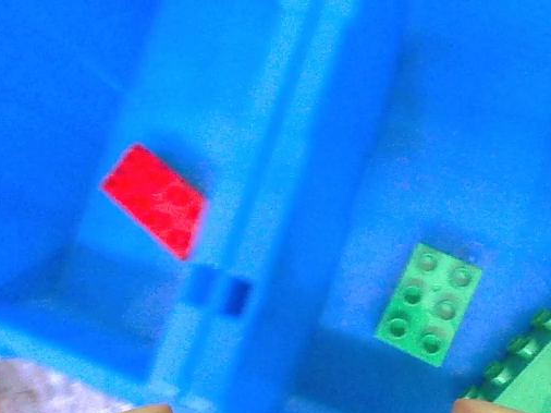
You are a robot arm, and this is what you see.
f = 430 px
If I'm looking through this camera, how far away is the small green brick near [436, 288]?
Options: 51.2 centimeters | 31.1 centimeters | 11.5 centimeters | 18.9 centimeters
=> 18.9 centimeters
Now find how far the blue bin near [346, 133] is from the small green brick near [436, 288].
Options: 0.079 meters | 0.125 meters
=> 0.079 meters
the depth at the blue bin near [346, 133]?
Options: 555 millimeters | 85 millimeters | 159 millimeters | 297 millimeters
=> 159 millimeters
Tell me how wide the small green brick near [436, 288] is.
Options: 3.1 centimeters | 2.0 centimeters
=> 3.1 centimeters
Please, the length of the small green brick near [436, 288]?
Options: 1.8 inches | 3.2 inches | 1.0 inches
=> 1.8 inches
